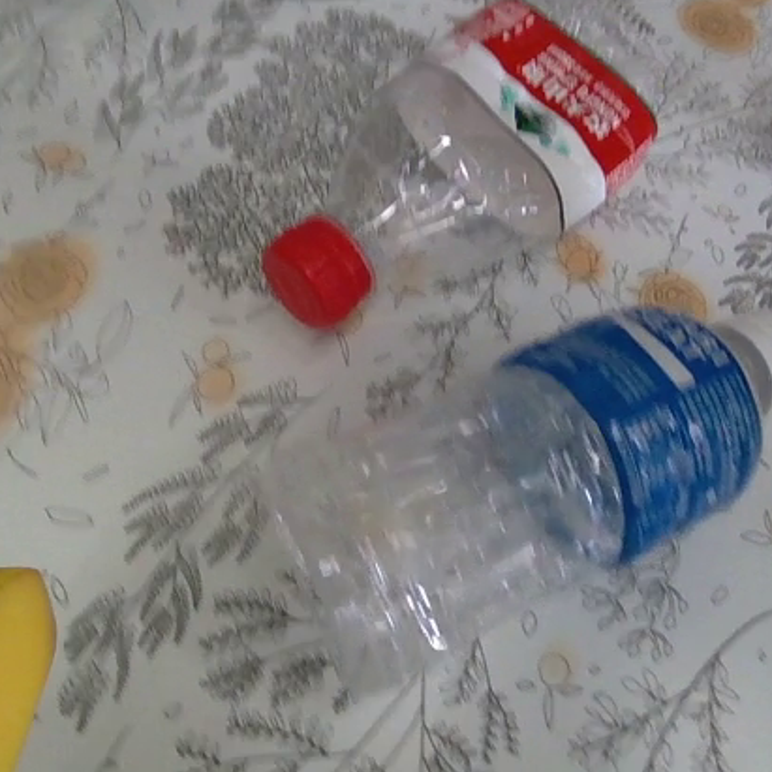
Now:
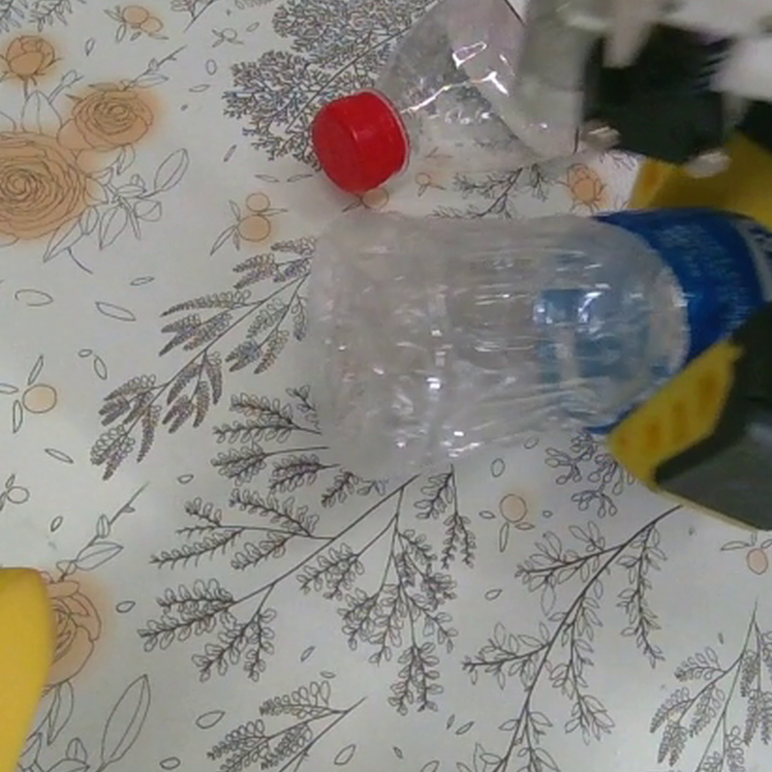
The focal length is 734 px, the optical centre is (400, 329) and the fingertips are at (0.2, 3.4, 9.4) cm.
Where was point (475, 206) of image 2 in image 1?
[459, 308]
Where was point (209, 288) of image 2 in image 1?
[172, 466]
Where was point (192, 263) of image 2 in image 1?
[150, 440]
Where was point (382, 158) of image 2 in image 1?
[344, 289]
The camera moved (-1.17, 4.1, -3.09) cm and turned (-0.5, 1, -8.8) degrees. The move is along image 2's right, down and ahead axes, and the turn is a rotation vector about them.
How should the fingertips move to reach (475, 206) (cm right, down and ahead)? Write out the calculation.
Match in image 1: (459, 308)
Lens distortion: small
Corrected for the turn = (459, 308) rotated by (0.5, -1, 8.8) degrees = (449, 310)
Shift in y = 310 - 206 = 104 px
Pixels from centre = 310 - 329 = -19 px
Depth = (focal length × move down - pixels from centre × move ahead) / shift = (734 × 4.1 - (-19) × (-3.09)) / 104 = (3009.4 - 58.71) / 104 = 2950.69 / 104 = 28.4 cm
Right of the camera = (x - centre x) × depth / focal length = (475 - 400) × 28.4 / 734 = 2.9 cm
Down from the camera = (y - centre y) × depth / focal length = (206 - 329) × 28.4 / 734 = -4.8 cm
Offset = (right, down, depth) - fingertips = (2.9, -4.8, 28.4) - (0.2, 3.4, 9.4) = (2.7, -8.2, 19.0) cm
Between the fingers? no
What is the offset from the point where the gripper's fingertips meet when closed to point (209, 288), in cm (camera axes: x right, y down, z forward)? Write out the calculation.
Match in image 1: (172, 466)
Lens distortion: small
Corrected for the turn = (172, 466) rotated by (0.5, -1, 8.8) degrees = (140, 423)
Shift in y = 423 - 288 = 135 px
Pixels from centre = 423 - 329 = 94 px
Depth = (focal length × move down - pixels from centre × move ahead) / shift = (734 × 4.1 - 94 × (-3.09)) / 135 = (3009.4 - (-290.46)) / 135 = 3299.86 / 135 = 24.4 cm
Right of the camera = (x - centre x) × depth / focal length = (209 - 400) × 24.4 / 734 = -6.3 cm
Down from the camera = (y - centre y) × depth / focal length = (288 - 329) × 24.4 / 734 = -1.4 cm
Offset = (right, down, depth) - fingertips = (-6.3, -1.4, 24.4) - (0.2, 3.4, 9.4) = (-6.5, -4.8, 15.0) cm
Between the fingers? no
